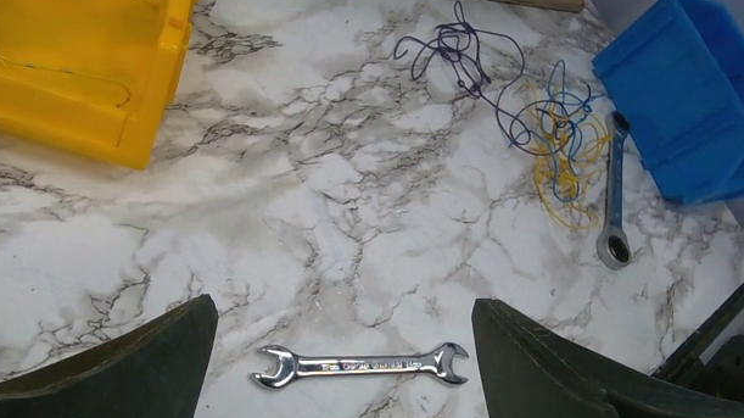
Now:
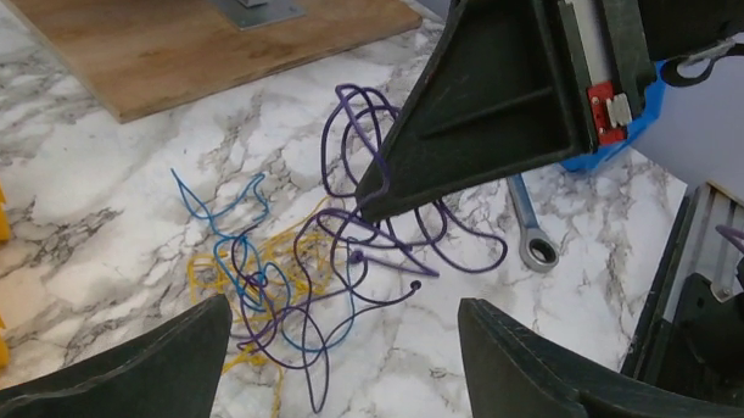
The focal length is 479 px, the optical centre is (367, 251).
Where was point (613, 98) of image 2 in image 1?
moved
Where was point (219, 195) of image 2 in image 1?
[364, 71]
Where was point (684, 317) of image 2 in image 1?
[721, 364]
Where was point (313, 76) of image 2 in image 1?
[473, 11]
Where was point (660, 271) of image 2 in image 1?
[711, 319]
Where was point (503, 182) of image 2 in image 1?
[603, 178]
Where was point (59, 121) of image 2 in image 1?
out of view
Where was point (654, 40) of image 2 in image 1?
moved
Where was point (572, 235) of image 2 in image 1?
[646, 252]
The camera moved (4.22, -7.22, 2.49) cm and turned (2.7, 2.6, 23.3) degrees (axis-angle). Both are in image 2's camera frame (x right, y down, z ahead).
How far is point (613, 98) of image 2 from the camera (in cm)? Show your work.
Match in image 1: it moved, so can't triangulate
Depth by eye: about 15.1 cm
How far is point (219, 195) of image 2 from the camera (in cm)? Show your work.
Match in image 1: (364, 71)
Lens distortion: small
Corrected for the turn = (364, 71) rotated by (-2.7, -2.6, -23.3) degrees = (277, 115)
Shift in y = 115 - 195 = -80 px
Pixels from centre = 115 - 251 = -136 px
Depth = (focal length * move down - pixels from centre * move ahead) / shift = (479 * (-7.22) - (-136) * 2.49) / (-80) = (-3458.38 - (-338.64)) / (-80) = -3119.74 / (-80) = 39.0 cm
